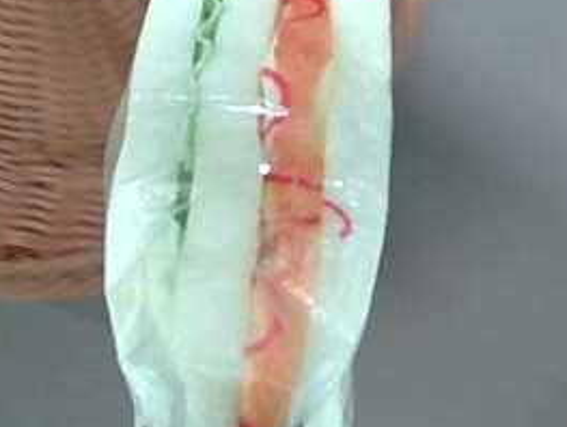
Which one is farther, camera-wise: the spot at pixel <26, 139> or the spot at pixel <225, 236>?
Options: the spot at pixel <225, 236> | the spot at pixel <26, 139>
the spot at pixel <26, 139>

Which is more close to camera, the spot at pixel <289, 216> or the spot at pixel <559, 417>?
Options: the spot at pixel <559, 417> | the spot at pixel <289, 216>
the spot at pixel <289, 216>

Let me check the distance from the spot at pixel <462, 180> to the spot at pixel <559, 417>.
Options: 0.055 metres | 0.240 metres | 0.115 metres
0.115 metres

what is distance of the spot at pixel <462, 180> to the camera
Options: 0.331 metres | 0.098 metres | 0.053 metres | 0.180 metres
0.331 metres

